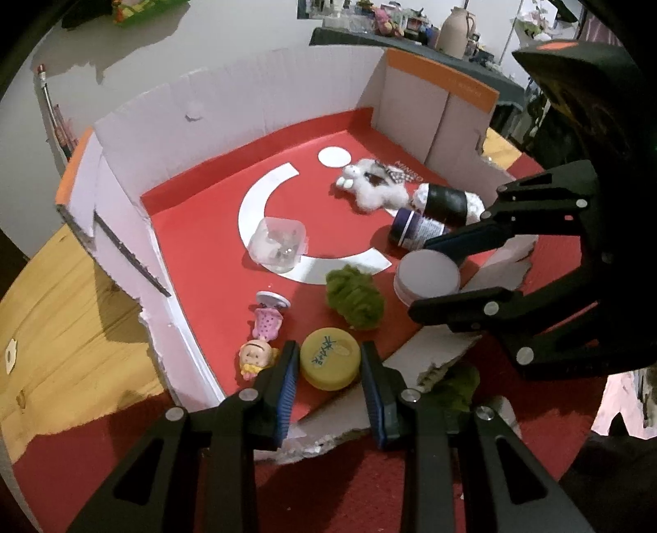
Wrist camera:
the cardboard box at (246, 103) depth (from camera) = 161 mm
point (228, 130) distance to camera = 171 mm
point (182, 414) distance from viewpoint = 64 mm
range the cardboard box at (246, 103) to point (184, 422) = 218 mm
